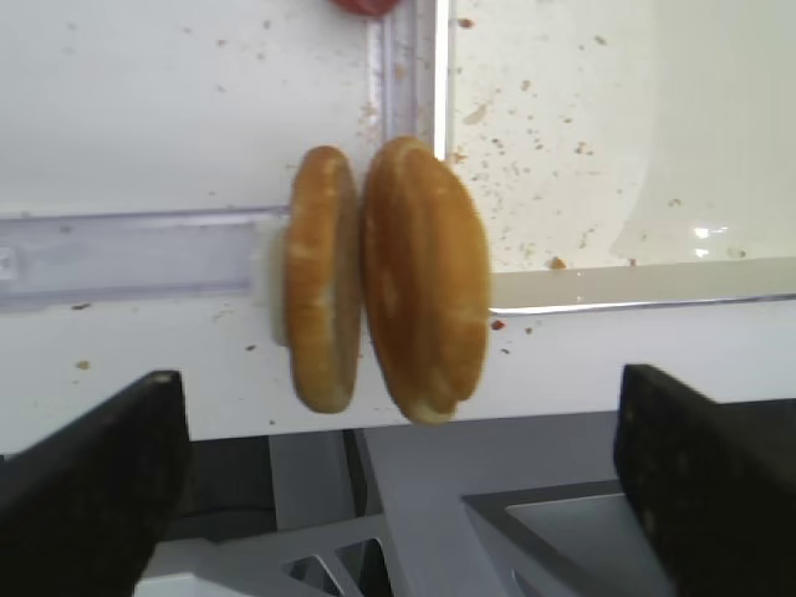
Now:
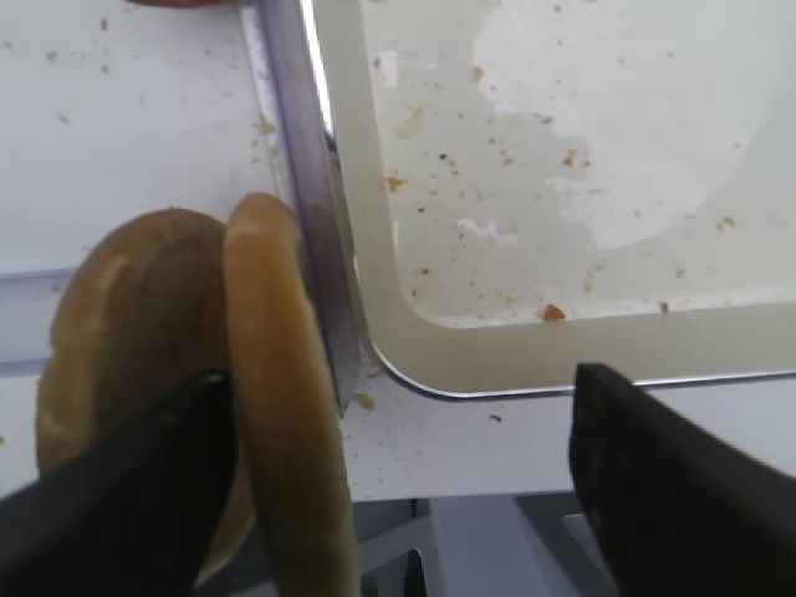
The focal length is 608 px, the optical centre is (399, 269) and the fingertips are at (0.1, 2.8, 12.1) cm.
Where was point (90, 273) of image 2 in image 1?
[314, 165]
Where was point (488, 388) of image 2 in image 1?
[519, 307]
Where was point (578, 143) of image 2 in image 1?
[587, 138]
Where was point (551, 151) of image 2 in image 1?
[568, 142]
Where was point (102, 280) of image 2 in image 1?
[326, 169]
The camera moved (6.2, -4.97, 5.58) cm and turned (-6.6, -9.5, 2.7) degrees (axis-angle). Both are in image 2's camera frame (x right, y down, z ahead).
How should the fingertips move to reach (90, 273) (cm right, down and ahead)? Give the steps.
In image 1: (314, 165)
Lens distortion: small
Without the rotation = (314, 165) rotated by (6.6, 9.5, -2.7) degrees = (408, 94)
Shift in x = 408 - 90 = 318 px
Pixels from centre = 408 - 399 = 9 px
Depth = (focal length × move right - pixels from centre × move ahead) / shift = (608 × 6.2 - 9 × 5.58) / 318 = (3769.6 - 50.22) / 318 = 3719.38 / 318 = 11.7 cm
Right of the camera = (x - centre x) × depth / focal length = (90 - 399) × 11.7 / 608 = -5.9 cm
Down from the camera = (y - centre y) × depth / focal length = (273 - 269) × 11.7 / 608 = 0.1 cm
Offset = (right, down, depth) - fingertips = (-5.9, 0.1, 11.7) - (0.1, 2.8, 12.1) = (-6.0, -2.7, -0.4) cm
Between the fingers? no
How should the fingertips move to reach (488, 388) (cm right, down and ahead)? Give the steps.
In image 1: (519, 307)
Lens distortion: small
Without the rotation = (519, 307) rotated by (6.6, 9.5, -2.7) degrees = (628, 228)
Shift in y = 228 - 388 = -160 px
Pixels from centre = 228 - 269 = -41 px
Depth = (focal length × move down - pixels from centre × move ahead) / shift = (608 × (-4.97) - (-41) × 5.58) / (-160) = (-3021.76 - (-228.78)) / (-160) = -2792.98 / (-160) = 17.5 cm
Right of the camera = (x - centre x) × depth / focal length = (488 - 399) × 17.5 / 608 = 2.6 cm
Down from the camera = (y - centre y) × depth / focal length = (388 - 269) × 17.5 / 608 = 3.4 cm
Offset = (right, down, depth) - fingertips = (2.6, 3.4, 17.5) - (0.1, 2.8, 12.1) = (2.5, 0.6, 5.4) cm
Between the fingers? no
